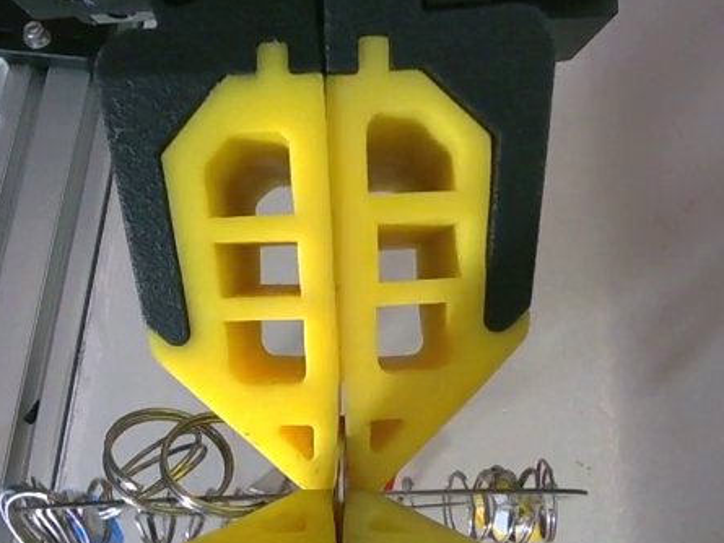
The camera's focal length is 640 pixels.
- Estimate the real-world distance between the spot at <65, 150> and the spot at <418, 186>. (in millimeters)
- 267 mm
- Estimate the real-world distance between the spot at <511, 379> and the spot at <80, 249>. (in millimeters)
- 209 mm
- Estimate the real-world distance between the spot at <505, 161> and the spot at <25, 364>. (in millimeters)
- 258 mm
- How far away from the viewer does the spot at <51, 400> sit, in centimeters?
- 26.6 cm
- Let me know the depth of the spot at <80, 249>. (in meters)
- 0.292 m
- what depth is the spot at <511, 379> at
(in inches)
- 11.7 in
